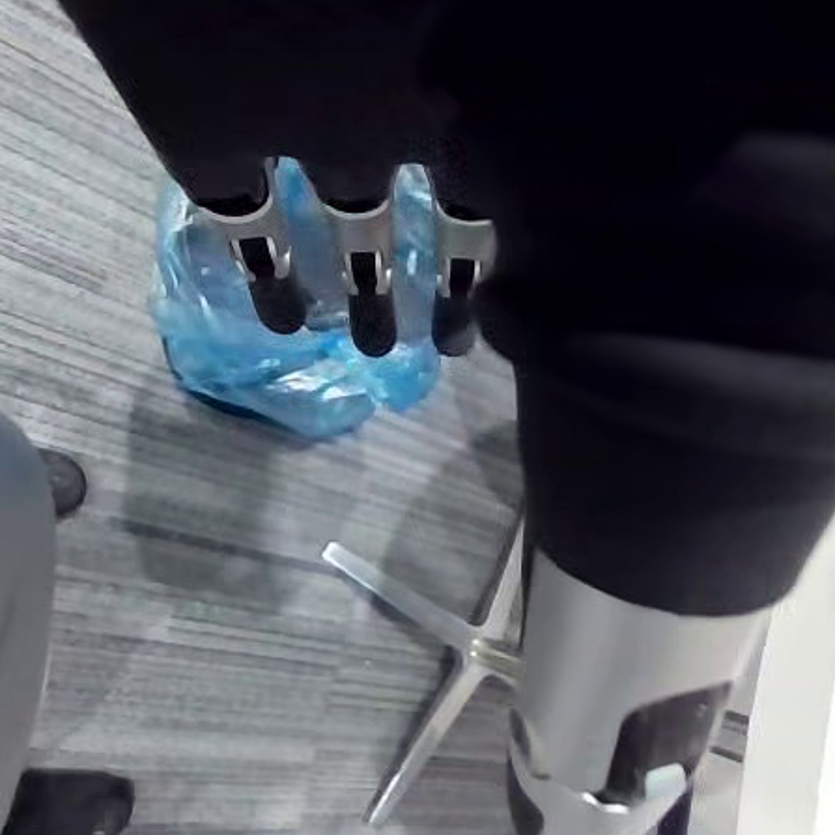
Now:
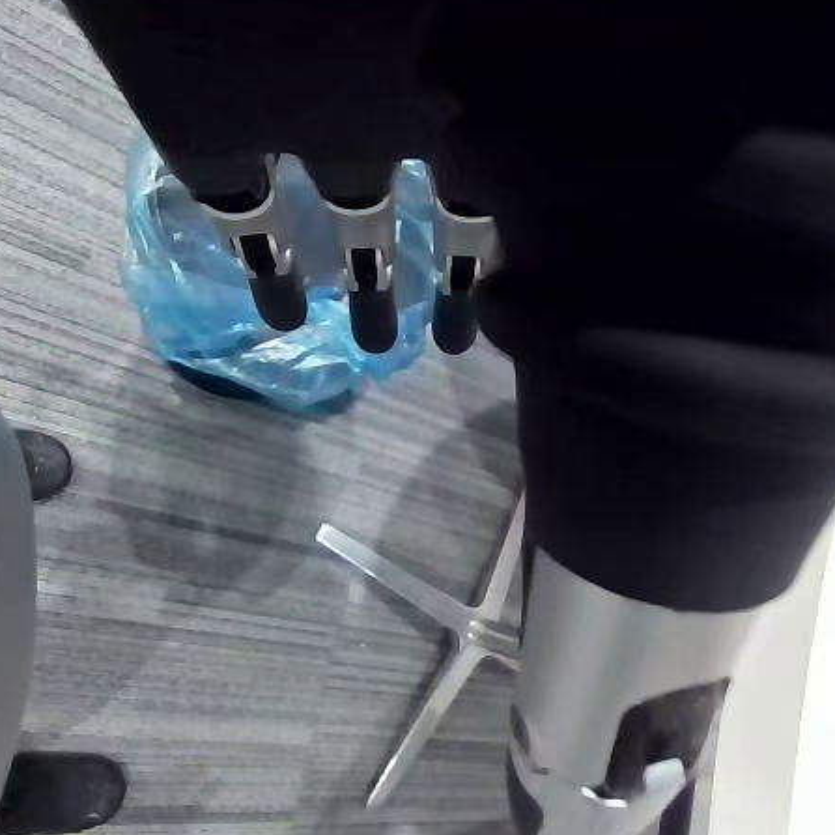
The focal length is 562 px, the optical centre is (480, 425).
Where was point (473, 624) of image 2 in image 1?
[476, 643]
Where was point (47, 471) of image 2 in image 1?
[62, 490]
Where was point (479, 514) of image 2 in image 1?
[483, 533]
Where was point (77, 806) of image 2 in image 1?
[84, 823]
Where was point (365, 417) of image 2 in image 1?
[373, 437]
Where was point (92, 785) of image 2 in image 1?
[99, 802]
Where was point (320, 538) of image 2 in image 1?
[327, 557]
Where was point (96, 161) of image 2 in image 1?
[115, 186]
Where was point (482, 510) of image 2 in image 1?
[486, 529]
